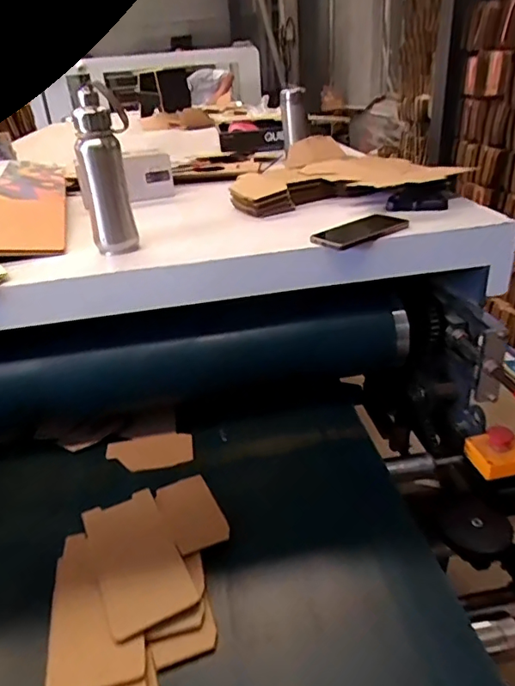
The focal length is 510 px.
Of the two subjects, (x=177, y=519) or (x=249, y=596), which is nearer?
(x=249, y=596)

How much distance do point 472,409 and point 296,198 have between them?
0.564m

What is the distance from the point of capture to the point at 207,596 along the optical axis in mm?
698

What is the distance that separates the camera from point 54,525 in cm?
83.2

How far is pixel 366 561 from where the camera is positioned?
0.726 m

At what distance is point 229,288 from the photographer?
2.779 feet

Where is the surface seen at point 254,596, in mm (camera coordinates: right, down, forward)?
(-4, 346, 698)

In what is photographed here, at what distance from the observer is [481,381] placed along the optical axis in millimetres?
922

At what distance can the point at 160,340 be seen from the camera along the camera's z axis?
923mm

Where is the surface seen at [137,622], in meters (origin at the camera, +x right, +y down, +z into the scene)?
(-0.154, 0.360, 0.657)

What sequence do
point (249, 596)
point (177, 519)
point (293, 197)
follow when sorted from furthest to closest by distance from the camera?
point (293, 197) > point (177, 519) > point (249, 596)

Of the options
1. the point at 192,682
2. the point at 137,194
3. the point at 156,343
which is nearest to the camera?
the point at 192,682

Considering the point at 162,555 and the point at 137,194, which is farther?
the point at 137,194

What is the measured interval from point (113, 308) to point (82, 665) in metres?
0.498

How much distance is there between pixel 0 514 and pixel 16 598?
8.43 inches

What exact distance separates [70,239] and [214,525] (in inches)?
23.25

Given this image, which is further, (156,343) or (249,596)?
(156,343)

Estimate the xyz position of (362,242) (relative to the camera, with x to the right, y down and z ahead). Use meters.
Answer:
(0.171, -0.164, 0.838)

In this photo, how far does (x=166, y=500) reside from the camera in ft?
2.787

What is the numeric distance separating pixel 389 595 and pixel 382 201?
699mm

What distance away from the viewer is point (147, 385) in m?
0.986

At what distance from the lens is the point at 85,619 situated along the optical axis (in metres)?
0.665

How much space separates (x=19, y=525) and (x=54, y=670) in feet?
0.977
